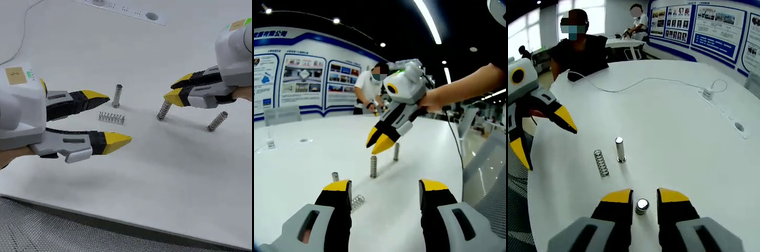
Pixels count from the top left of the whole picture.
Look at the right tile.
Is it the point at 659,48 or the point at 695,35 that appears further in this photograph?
the point at 659,48

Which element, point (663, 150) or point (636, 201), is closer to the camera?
point (636, 201)

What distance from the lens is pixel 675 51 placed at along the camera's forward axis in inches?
109.41

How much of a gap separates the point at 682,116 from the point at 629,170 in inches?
8.30

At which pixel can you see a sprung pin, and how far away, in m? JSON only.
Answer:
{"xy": [642, 206], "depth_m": 0.120}

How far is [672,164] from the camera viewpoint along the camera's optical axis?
221mm

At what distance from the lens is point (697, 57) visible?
2.171 metres

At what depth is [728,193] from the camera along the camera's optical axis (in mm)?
164

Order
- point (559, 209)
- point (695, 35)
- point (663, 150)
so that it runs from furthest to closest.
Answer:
point (695, 35) > point (663, 150) > point (559, 209)

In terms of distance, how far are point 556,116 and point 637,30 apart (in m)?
2.778

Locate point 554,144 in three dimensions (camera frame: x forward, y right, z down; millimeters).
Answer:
(252, -191, 40)

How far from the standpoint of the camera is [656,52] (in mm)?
3619

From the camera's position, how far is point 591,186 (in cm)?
18.8

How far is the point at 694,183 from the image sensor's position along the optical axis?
19.0 centimetres

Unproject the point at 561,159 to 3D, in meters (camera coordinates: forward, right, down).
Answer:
(0.224, -0.154, 0.066)

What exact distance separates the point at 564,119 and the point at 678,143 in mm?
225

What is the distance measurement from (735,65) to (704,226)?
93.08 inches

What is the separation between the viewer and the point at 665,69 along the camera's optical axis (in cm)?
62.0
